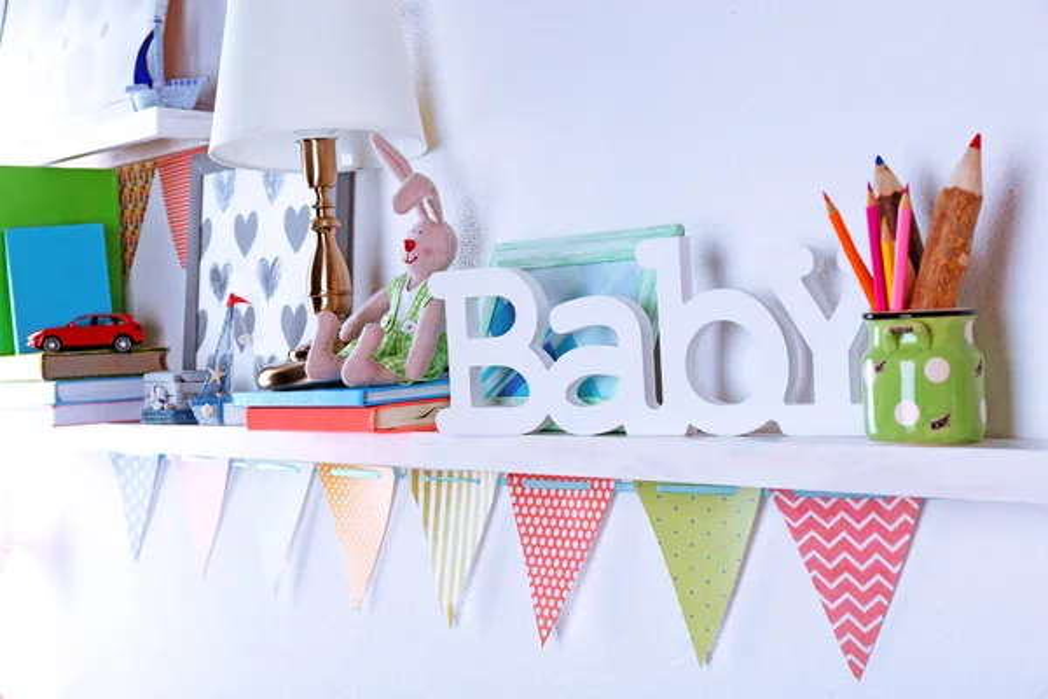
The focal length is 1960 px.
Input: Test: the green ceramic cup at column 924, row 378 width greater than 0.2 m? (yes/no)
Output: No
Input: What would you say the width of the plush bunny toy at column 397, row 306 is? Measure in m.
Output: 0.10 m
Input: Can you see whether the plush bunny toy at column 397, row 306 or the colored pencil at column 951, row 235 is farther from the camera?
Output: The plush bunny toy
Input: the depth at the red book at column 350, row 418? Measure in m.
Output: 1.55 m
Input: Jaw opening for the colored pencil at column 951, row 235? Measure in m.
Output: 0.03 m
